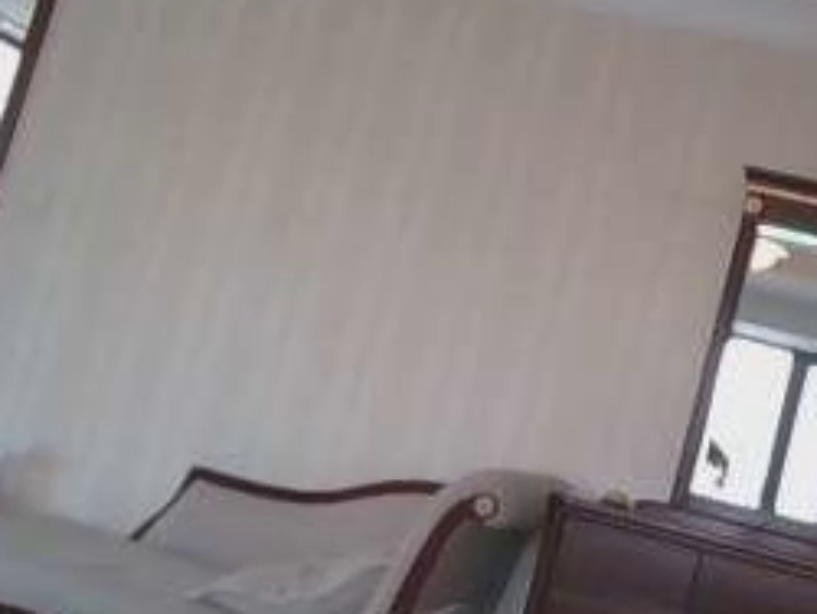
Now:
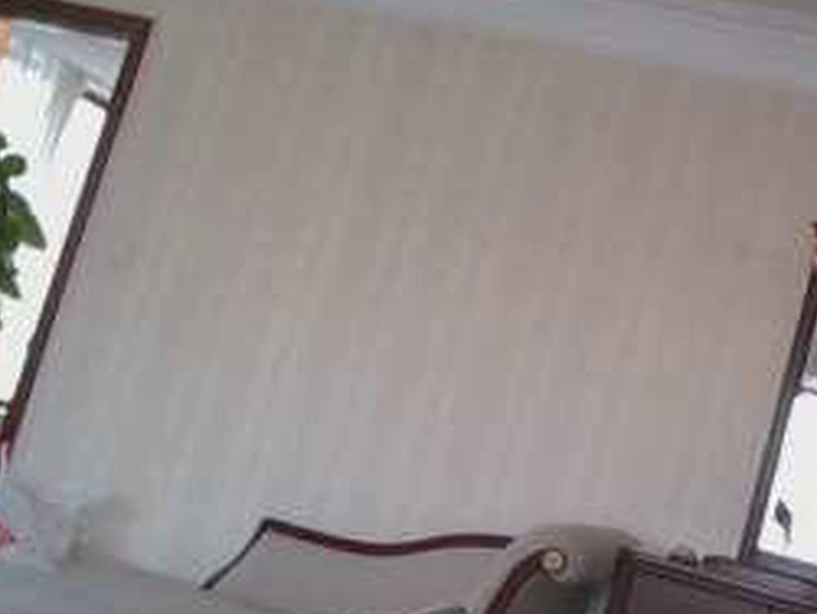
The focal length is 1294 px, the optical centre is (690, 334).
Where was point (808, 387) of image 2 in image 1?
[739, 332]
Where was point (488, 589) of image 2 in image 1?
[419, 535]
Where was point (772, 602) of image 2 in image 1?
[710, 547]
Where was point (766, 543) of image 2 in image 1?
[699, 487]
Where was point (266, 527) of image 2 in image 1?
[195, 476]
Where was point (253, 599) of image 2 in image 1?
[182, 549]
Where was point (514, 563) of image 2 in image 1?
[445, 509]
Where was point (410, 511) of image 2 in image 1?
[341, 459]
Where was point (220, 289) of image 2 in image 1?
[143, 235]
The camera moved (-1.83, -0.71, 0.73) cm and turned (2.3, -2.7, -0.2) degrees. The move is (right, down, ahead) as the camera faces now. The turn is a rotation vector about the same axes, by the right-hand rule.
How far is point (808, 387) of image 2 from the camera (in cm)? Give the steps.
In image 1: (739, 332)
Lens distortion: small
With the camera's turn undone = (739, 332) rotated by (-2.3, 2.7, 0.2) degrees = (800, 384)
Shift in x = 800 − 808 = -8 px, too small to triangulate
Depth by eye ≈ 363.1 cm
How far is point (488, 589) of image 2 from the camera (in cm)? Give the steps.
In image 1: (419, 535)
Lens distortion: small
With the camera's turn undone = (419, 535) rotated by (-2.3, 2.7, 0.2) degrees = (480, 586)
Shift in x = 480 − 488 = -8 px, too small to triangulate
Depth by eye ≈ 300.9 cm
